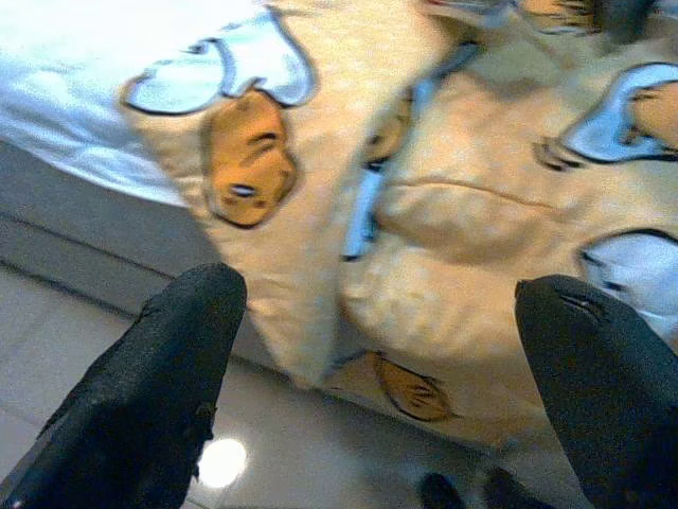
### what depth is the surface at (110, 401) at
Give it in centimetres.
5.8

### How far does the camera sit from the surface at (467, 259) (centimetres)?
40.3

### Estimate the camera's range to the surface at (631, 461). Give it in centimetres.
6.4

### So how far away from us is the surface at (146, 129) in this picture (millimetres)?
452

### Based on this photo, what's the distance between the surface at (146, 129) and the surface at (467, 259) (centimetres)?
35.6

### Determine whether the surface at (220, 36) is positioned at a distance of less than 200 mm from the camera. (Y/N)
N.

